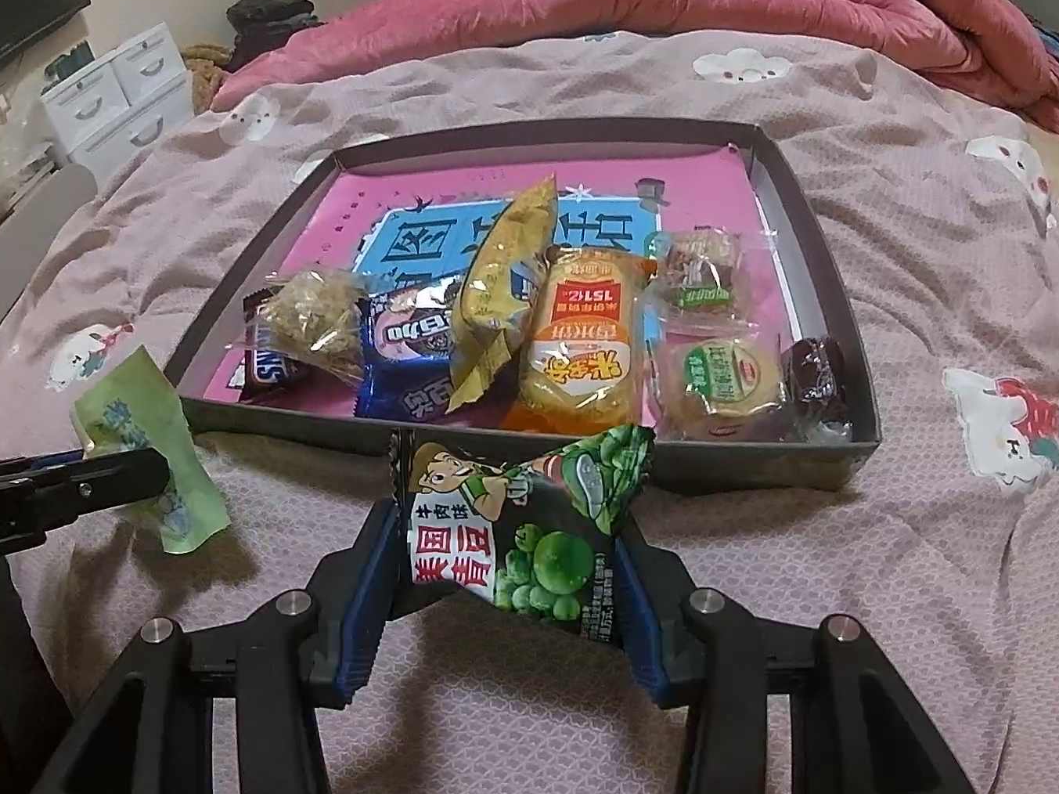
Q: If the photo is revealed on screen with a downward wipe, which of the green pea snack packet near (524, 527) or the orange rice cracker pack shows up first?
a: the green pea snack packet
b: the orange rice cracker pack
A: b
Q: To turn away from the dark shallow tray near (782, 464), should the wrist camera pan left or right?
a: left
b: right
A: a
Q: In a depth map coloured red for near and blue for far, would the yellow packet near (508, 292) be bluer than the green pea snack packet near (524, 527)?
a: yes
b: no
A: a
